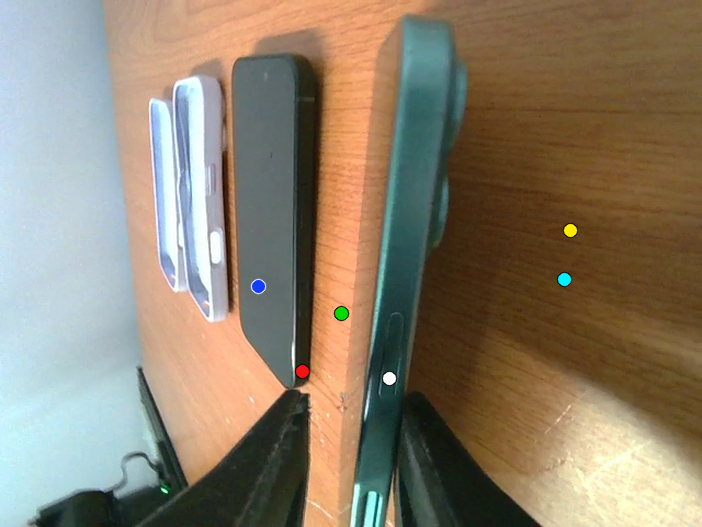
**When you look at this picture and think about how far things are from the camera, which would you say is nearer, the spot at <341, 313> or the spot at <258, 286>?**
spot at <341, 313>

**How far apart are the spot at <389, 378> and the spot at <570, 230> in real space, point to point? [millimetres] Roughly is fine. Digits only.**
48

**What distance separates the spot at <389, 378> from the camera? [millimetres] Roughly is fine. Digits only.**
83

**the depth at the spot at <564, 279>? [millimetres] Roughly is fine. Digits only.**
91

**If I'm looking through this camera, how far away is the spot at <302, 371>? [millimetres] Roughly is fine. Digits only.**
196

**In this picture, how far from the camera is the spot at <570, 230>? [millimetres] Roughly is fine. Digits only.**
88

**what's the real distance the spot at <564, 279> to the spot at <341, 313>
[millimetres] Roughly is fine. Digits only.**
93

